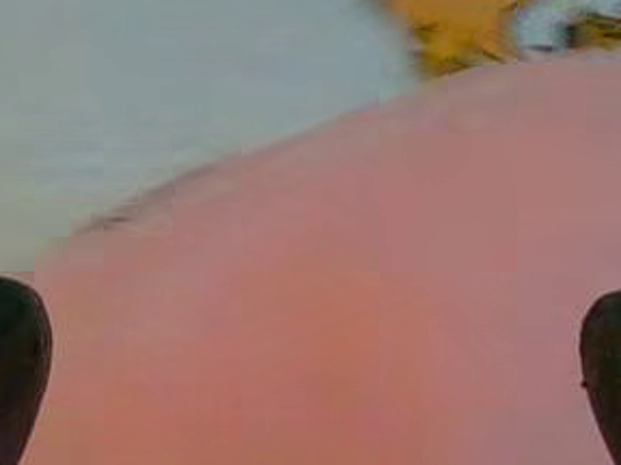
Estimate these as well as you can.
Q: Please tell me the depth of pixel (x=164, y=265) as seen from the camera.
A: 8.5 in.
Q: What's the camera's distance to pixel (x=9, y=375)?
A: 3.5 in.
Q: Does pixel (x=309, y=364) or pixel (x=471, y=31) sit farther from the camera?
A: Pixel (x=471, y=31).
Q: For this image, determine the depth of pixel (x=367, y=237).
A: 8.7 in.
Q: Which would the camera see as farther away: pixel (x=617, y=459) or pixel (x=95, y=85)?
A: Pixel (x=95, y=85).
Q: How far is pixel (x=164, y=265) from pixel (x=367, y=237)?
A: 2.0 in.
